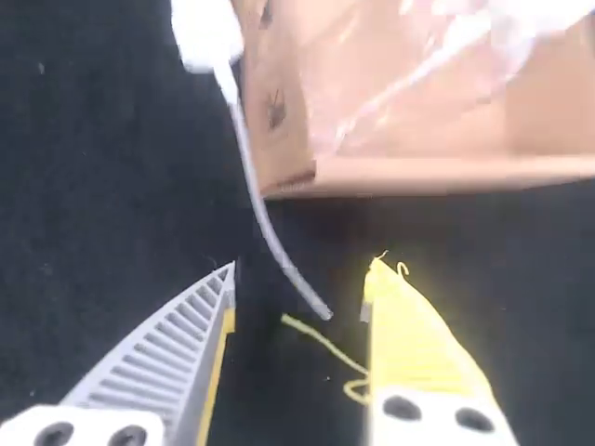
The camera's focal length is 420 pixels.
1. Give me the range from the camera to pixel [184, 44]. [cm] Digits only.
17.4
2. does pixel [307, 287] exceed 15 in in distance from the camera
no
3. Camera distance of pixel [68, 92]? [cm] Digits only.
15.6
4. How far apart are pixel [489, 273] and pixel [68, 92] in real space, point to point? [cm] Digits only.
21.9
